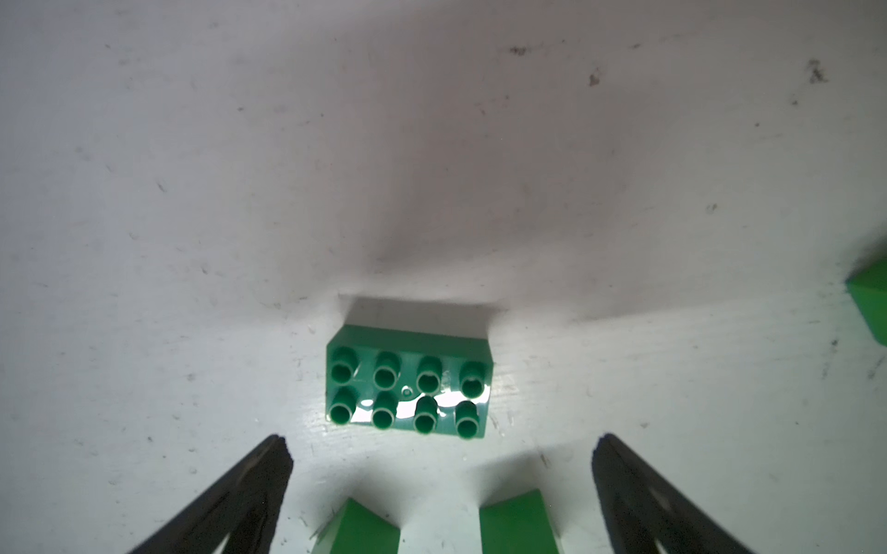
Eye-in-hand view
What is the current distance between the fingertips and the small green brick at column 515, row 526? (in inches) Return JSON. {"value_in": 3.1}
